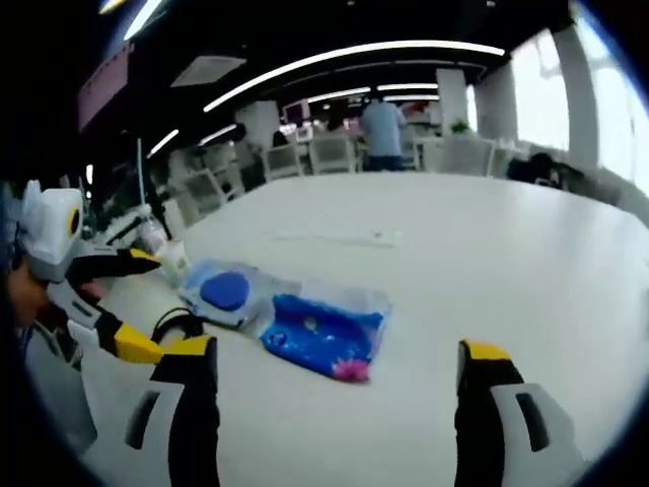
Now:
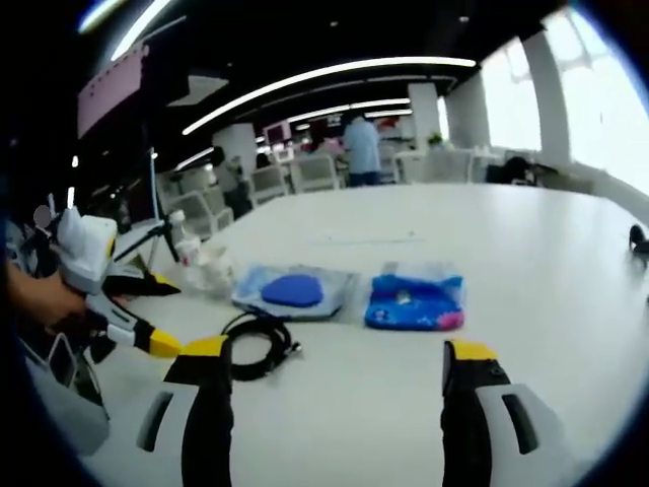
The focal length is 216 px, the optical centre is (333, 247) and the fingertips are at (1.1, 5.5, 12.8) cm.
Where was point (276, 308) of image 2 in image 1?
[204, 307]
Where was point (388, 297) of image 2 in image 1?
[293, 321]
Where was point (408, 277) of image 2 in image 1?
[318, 302]
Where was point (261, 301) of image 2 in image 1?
[197, 297]
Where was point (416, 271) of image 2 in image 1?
[331, 296]
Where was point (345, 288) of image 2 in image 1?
[264, 297]
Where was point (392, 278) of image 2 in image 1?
[296, 301]
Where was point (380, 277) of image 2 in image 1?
[281, 297]
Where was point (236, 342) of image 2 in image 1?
[166, 335]
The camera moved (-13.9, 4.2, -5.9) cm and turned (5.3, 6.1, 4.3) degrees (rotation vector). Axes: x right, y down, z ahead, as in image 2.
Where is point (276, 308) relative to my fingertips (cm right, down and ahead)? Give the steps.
Same point in image 1: (204, 307)
Lens distortion: too large to triangulate
Depth ≈ 31.6 cm
Right of the camera ≈ -8.9 cm
Down from the camera ≈ 9.6 cm
Offset = (right, down, depth) - fingertips = (-8.9, 9.6, 31.6) - (1.1, 5.5, 12.8) = (-10.0, 4.1, 18.8) cm
Between the fingers? no
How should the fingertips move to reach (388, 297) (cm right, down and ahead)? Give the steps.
Same point in image 1: (293, 321)
Lens distortion: small
With the camera's turn undone = (293, 321) rotated by (-5.3, -6.1, -4.3) degrees = (273, 350)
Disparity in x = 273 - 388 = -115 px
Pixels from centre = 273 - 333 = -60 px
Depth = (focal length · move right - pixels from centre · move ahead) / disparity = (216 · (-13.9) - (-60) · (-5.9)) / (-115) = (-3002.4 - 354) / (-115) = -3356.4 / (-115) = 29.2 cm
Right of the camera ≈ 7.7 cm
Down from the camera ≈ 7.1 cm
Offset = (right, down, depth) - fingertips = (7.7, 7.1, 29.2) - (1.1, 5.5, 12.8) = (6.6, 1.6, 16.4) cm
Between the fingers? no
